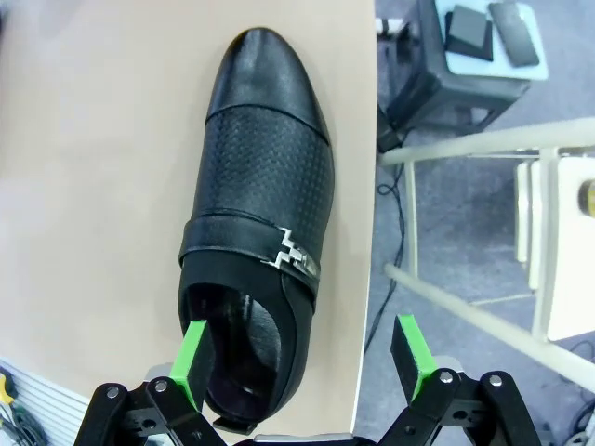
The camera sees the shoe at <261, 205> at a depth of 18.9 centimeters.
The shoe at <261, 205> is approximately 8.5 centimeters in width.
